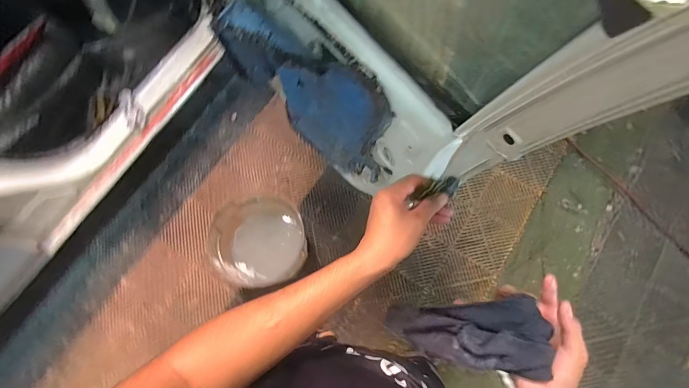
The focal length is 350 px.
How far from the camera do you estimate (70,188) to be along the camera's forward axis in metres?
1.110

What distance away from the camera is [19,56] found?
95.3 cm

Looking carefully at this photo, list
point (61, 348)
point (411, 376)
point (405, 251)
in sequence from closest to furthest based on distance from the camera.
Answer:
1. point (405, 251)
2. point (411, 376)
3. point (61, 348)

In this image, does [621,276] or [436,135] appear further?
[621,276]

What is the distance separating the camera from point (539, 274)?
1.338 m

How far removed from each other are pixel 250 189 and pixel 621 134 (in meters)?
1.493

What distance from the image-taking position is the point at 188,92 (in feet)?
4.280

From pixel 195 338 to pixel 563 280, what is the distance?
1387 millimetres

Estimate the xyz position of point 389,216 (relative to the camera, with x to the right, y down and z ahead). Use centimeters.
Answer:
(5.2, 2.6, 41.4)

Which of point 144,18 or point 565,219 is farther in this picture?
point 565,219

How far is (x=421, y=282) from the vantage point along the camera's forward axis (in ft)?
4.384

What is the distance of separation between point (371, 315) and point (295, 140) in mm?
761

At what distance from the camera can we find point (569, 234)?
4.491 ft

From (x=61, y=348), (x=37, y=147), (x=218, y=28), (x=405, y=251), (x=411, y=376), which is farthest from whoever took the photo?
(x=61, y=348)

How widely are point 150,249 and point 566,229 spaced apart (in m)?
1.590

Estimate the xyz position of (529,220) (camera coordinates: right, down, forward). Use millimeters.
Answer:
(730, 106, 1396)

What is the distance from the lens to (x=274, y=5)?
2.556 ft

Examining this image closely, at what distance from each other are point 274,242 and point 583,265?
3.795 feet

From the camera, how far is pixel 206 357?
0.339m

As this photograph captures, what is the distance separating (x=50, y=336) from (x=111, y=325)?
0.222m

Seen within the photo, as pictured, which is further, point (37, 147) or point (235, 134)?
point (235, 134)

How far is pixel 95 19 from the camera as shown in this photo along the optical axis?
108.9 cm

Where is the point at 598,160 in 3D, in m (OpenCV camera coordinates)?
(0.999, -0.130, 1.390)
